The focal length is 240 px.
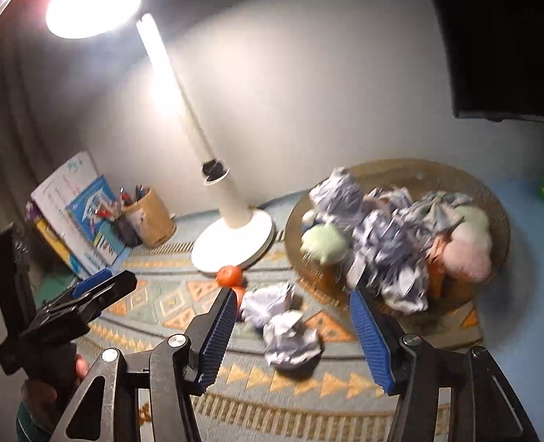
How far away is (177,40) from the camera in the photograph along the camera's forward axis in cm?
31.6

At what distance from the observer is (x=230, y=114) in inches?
15.36

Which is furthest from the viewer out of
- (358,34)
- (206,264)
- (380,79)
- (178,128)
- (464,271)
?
(178,128)

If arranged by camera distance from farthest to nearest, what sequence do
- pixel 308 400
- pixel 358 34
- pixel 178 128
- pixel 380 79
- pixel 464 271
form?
pixel 178 128 > pixel 380 79 > pixel 358 34 > pixel 308 400 > pixel 464 271

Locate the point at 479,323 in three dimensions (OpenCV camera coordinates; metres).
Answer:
(0.214, 0.106, 0.166)

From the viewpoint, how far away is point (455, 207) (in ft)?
0.733

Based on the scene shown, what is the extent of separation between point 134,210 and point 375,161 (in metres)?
0.487

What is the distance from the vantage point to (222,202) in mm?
407

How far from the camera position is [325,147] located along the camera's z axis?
1.267ft

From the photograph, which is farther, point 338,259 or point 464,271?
point 338,259

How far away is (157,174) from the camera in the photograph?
0.516 metres

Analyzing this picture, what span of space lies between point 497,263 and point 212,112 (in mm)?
459

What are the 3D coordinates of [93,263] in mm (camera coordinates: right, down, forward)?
(-489, 108, 522)

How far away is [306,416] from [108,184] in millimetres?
698

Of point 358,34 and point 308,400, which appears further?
point 358,34

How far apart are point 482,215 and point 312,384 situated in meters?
0.261

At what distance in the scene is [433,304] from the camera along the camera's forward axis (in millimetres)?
193

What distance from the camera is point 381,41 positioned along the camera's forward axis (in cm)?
25.2

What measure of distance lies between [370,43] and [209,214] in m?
0.465

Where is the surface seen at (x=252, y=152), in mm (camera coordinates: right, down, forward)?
(-37, -123, 428)

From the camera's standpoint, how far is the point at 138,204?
1.561ft

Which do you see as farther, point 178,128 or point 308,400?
point 178,128

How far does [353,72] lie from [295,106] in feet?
0.355
